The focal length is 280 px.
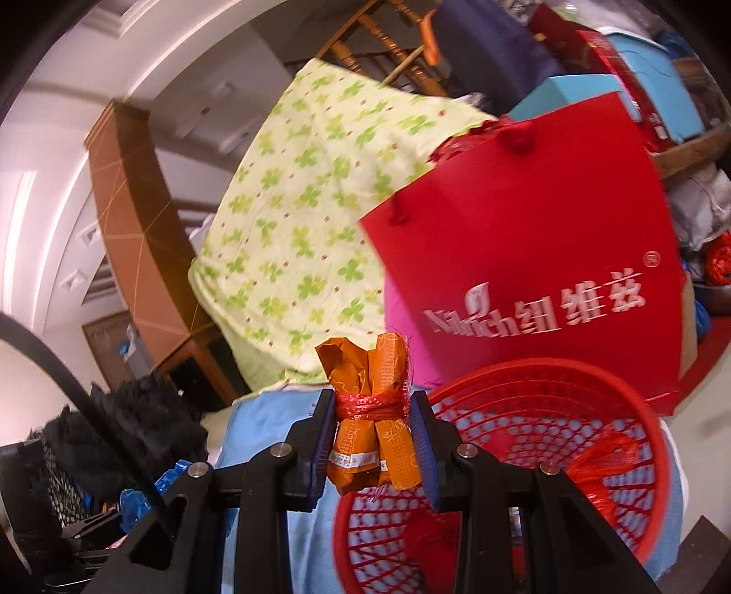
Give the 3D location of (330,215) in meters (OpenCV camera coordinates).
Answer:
(-0.167, -0.440, 1.094)

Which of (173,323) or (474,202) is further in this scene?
(173,323)

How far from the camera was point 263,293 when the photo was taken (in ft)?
3.897

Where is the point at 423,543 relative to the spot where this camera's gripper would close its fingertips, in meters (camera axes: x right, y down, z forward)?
(0.042, 0.142, 0.043)

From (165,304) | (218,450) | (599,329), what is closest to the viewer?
(599,329)

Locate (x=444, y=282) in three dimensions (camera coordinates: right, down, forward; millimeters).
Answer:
(75, -40, 276)

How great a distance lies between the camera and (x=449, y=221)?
0.731ft

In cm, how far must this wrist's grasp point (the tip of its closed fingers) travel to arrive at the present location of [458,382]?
14.8

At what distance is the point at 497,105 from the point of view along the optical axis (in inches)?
17.70

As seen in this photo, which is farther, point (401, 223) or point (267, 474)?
point (401, 223)

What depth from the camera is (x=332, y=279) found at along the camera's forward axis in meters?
1.142

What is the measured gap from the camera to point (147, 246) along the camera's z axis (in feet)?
3.340

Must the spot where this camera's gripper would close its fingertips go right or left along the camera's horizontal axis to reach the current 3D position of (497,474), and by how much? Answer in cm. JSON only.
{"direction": "right", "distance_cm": 3.4}

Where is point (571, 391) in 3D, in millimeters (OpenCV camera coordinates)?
(168, 58, 186)

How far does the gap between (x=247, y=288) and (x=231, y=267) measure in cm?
14.0

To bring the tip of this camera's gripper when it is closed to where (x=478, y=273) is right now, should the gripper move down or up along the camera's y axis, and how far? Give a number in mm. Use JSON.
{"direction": "up", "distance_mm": 80}

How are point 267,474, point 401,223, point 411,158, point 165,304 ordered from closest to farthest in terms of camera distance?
1. point 267,474
2. point 401,223
3. point 411,158
4. point 165,304

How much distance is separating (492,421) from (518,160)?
235 millimetres

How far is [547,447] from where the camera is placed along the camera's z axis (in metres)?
0.221

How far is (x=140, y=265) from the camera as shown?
1046 millimetres

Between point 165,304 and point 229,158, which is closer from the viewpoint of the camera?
point 165,304

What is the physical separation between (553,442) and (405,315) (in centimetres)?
35.9

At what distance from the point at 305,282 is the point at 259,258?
0.256 metres

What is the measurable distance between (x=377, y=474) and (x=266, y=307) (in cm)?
119.4

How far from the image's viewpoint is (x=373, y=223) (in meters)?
0.314

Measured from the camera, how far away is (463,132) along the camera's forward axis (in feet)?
1.580

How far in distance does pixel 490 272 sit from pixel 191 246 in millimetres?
1666
